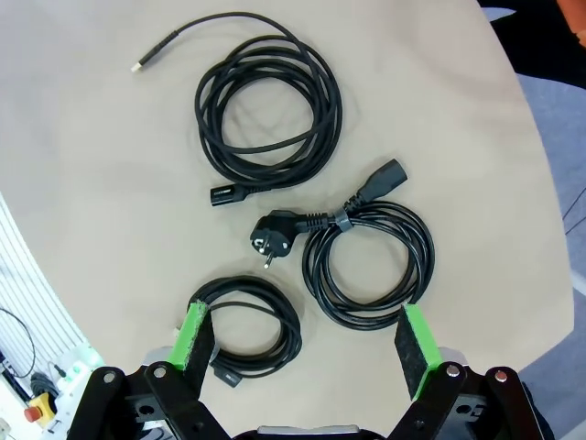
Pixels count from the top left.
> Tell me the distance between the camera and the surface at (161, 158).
30.1 cm.
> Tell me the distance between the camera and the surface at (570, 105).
103.2 cm.
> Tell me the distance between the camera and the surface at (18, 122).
29.2 cm.
